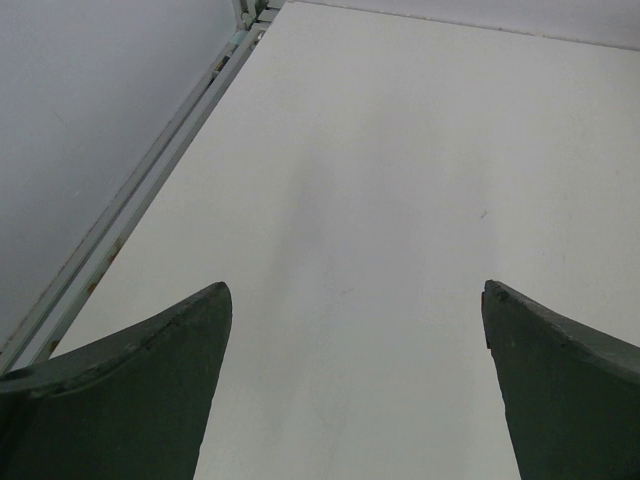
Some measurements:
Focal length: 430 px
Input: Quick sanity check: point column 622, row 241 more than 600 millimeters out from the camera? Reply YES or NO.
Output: NO
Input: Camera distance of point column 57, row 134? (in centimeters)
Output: About 32.3 centimeters.
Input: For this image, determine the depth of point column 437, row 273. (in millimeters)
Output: That's 292 millimeters.
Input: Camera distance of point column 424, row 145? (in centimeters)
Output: It's 36.0 centimeters away.
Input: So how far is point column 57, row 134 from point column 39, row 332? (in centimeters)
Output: Estimated: 14.0 centimeters.
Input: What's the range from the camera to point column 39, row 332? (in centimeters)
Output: About 31.7 centimeters from the camera.
